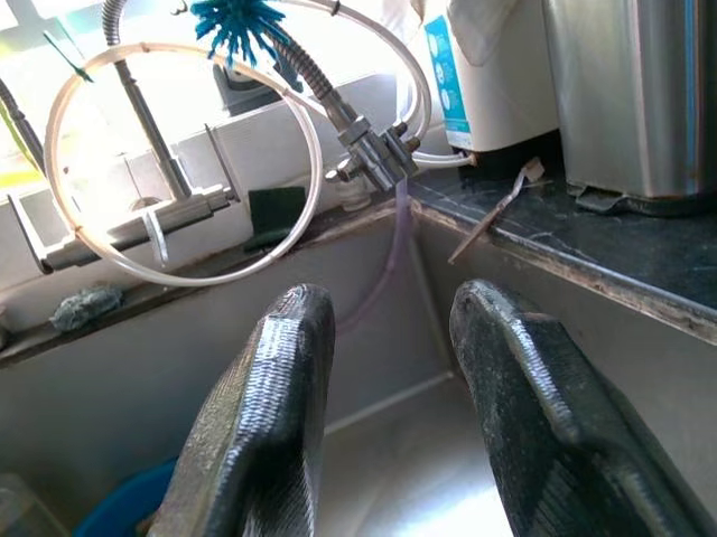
Relative to the camera, the surface at (441,404) sits at a depth of 49 cm.
The depth gap between the surface at (496,478) and the farther surface at (76,269) is 35 cm.
When the surface at (511,130) and the surface at (437,267) are compared by camera distance, the farther is the surface at (437,267).
Along the camera's viewing axis, the surface at (441,336) is 50 cm out.
A straight line from the surface at (496,478) to the surface at (441,404) would be 43 cm long.
The camera depth at the surface at (227,446) is 6 cm.
